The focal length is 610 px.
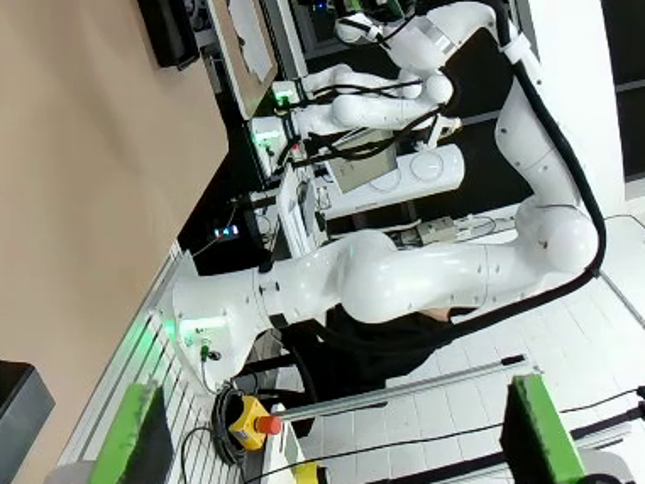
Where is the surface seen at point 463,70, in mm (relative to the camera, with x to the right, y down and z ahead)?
(1163, -1423, 4866)

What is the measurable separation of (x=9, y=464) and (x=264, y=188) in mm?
1916

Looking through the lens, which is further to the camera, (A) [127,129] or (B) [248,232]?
(B) [248,232]

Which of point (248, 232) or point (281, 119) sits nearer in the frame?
point (281, 119)

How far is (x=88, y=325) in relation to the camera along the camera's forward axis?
47.6 cm

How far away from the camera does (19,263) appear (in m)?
0.398

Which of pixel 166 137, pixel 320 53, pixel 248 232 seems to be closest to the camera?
pixel 166 137

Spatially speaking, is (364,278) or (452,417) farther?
(452,417)

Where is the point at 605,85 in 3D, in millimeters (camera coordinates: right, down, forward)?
(2367, -1303, 4655)

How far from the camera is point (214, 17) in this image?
1822 millimetres

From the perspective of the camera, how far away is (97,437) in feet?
2.265

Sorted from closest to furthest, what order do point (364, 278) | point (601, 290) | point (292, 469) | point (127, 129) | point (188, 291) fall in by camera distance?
point (127, 129) < point (364, 278) < point (188, 291) < point (292, 469) < point (601, 290)

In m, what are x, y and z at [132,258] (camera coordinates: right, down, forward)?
(-0.189, 0.017, 0.594)

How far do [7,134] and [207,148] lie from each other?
1.822 feet

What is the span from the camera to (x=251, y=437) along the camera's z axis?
1.105m

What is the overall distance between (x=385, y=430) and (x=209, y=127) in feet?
9.982

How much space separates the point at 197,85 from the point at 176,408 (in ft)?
1.718

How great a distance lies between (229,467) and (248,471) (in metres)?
0.059

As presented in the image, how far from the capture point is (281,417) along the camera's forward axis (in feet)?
3.870

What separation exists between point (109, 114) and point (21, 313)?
29.2cm

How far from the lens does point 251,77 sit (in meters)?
2.210

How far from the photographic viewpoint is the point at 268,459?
1.182 metres

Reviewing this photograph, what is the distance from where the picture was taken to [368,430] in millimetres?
3706
